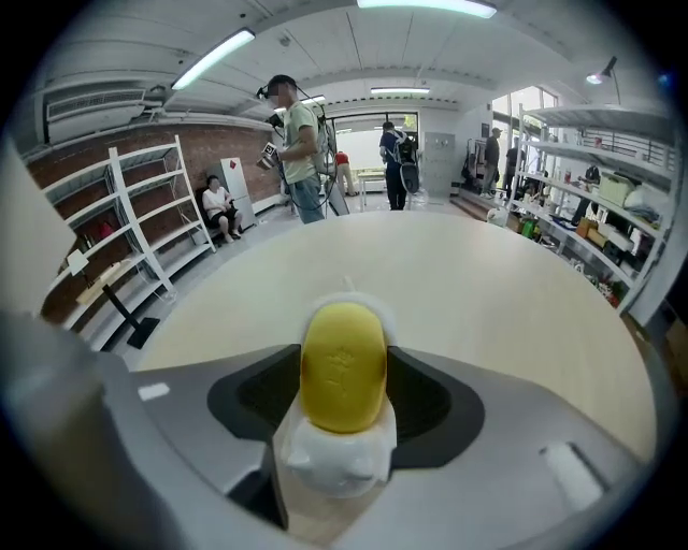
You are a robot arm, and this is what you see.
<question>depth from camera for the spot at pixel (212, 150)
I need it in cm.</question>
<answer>It's roughly 249.8 cm from the lens.</answer>
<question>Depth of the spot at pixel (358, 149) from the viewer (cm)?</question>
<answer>464.8 cm or so.</answer>
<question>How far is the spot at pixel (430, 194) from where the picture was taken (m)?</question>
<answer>4.196 m, roughly.</answer>
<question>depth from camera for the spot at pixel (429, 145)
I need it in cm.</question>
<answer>Around 350.2 cm.</answer>
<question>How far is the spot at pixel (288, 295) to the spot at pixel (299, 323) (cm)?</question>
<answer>They're about 6.7 cm apart.</answer>
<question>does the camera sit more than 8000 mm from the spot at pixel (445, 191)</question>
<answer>No.</answer>
